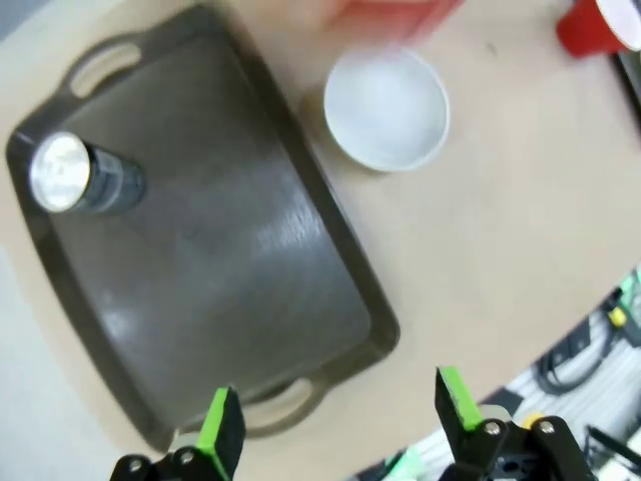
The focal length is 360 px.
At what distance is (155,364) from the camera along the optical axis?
1.071ft

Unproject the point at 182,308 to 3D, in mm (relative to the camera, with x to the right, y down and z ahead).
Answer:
(-122, 56, 324)

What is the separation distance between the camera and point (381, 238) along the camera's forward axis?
358mm

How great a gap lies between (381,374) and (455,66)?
1.137 feet

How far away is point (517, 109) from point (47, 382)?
0.618 meters

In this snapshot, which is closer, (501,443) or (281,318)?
(501,443)

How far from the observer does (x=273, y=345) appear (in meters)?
0.342

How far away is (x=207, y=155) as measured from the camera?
0.312 metres

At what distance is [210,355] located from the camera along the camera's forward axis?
0.333 m

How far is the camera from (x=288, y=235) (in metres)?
0.336

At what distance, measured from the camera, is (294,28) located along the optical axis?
1.054 feet

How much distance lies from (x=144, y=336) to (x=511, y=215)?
0.409 metres

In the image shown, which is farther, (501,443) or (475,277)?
(475,277)

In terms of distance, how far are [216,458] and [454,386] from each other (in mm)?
81

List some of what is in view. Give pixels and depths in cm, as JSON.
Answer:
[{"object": "can", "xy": [81, 178], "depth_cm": 20.3}]

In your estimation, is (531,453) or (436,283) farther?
(436,283)

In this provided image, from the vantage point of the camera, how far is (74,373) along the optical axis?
31.4 cm

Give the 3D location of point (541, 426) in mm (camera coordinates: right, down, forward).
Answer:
(63, 49, 78)
